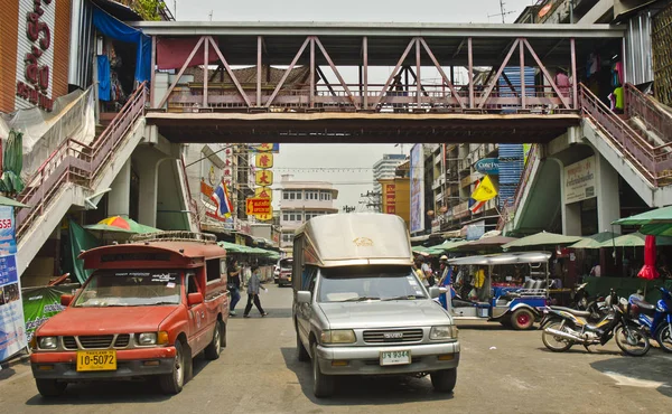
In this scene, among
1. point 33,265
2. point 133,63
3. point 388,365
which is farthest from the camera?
point 133,63

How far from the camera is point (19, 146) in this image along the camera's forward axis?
12945 mm

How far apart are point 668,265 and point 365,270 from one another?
1344 cm

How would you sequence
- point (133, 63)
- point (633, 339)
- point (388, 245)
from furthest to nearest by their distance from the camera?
point (133, 63)
point (633, 339)
point (388, 245)

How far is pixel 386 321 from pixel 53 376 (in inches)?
170

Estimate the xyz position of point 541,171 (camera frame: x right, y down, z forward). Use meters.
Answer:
(9.10, -1.56, 25.22)

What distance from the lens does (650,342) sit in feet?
39.7

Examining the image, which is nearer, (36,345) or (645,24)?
(36,345)

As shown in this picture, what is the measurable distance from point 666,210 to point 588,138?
33.4 ft

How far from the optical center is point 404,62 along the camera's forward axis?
23453 mm

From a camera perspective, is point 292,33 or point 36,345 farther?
point 292,33

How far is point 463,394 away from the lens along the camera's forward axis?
7.78 metres

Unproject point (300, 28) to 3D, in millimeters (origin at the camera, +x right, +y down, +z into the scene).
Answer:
(-1331, -6738, 21484)

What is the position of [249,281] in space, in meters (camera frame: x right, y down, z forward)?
(-3.10, 2.66, 20.33)

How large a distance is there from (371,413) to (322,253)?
116 inches

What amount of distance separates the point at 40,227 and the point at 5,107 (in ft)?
15.9

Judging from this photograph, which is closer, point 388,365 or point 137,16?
point 388,365

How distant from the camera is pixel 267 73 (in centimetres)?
2394

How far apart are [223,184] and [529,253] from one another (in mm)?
25433

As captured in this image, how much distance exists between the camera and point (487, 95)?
2103 centimetres

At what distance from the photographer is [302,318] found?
31.4ft

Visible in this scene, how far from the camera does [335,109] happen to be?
21.3 m

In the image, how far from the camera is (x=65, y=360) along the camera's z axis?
23.8 feet
